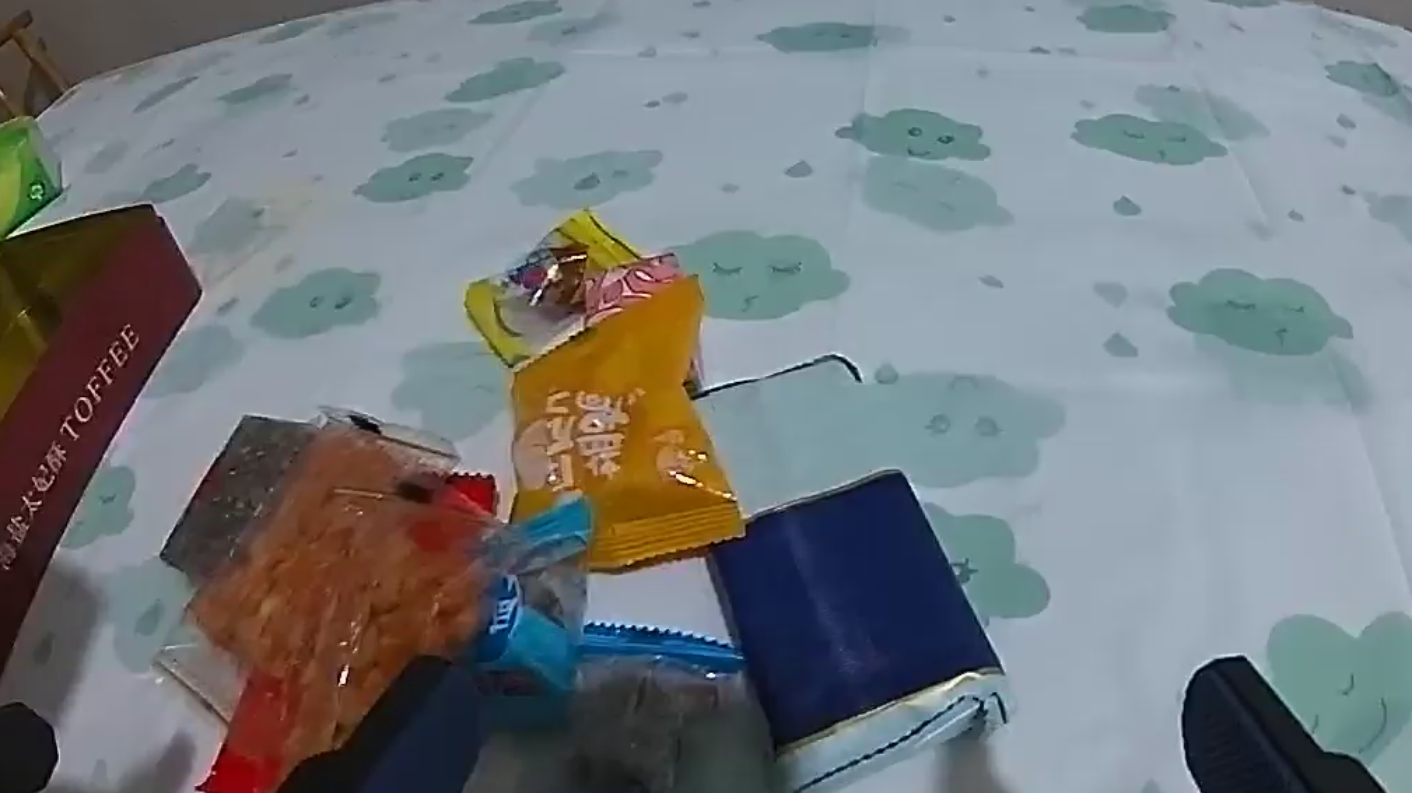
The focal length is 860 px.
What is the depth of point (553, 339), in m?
0.28
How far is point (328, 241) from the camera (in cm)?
34.4
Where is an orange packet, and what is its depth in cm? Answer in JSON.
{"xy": [606, 420], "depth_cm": 21.8}
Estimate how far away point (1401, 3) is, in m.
1.01
